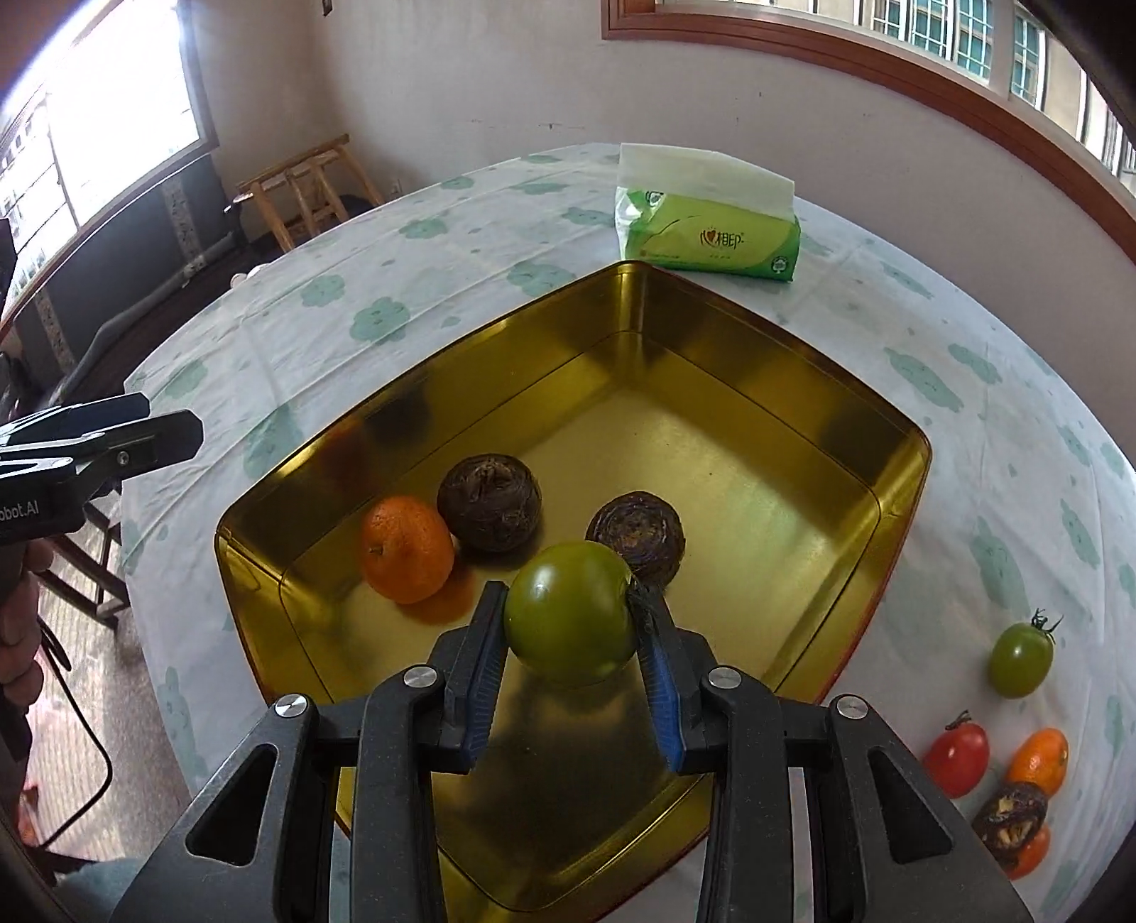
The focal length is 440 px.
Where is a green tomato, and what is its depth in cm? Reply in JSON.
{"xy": [569, 629], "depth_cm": 9.5}
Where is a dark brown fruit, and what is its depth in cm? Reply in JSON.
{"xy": [637, 524], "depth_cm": 15.1}
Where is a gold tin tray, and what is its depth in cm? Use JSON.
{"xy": [629, 379], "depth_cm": 22.2}
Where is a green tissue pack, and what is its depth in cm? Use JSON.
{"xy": [688, 209], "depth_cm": 25.2}
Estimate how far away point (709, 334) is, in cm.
20.2
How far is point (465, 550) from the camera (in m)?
0.171
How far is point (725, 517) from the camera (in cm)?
17.6
